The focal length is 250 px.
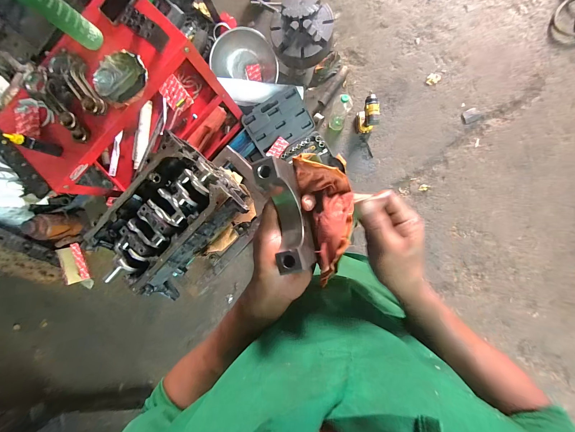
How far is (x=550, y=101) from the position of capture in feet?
4.389

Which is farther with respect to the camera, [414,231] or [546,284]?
[546,284]

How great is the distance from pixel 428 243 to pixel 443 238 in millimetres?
86

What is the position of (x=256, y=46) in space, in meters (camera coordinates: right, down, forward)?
(-0.168, -0.925, 1.378)

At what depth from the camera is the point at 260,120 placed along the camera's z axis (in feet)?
4.462

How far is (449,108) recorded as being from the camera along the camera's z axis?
1379mm

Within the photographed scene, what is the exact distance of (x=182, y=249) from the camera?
2.858ft

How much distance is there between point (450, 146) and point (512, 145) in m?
0.327

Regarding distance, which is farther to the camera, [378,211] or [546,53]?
[546,53]

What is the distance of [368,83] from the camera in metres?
1.429

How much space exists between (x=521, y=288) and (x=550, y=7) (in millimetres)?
1519

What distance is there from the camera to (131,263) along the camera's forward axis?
0.892 meters

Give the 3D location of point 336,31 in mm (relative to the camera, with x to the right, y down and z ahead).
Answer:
(284, -1075, 1471)

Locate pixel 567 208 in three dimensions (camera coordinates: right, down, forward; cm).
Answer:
(148.9, -3.7, 134.2)

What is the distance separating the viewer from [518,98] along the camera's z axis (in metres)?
1.343

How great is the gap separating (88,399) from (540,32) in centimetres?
362.3

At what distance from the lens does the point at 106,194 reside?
39.33 inches

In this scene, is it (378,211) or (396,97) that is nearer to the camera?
(378,211)

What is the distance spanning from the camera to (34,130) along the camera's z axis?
0.832 metres

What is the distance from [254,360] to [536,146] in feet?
6.029

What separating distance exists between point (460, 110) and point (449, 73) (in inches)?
8.44
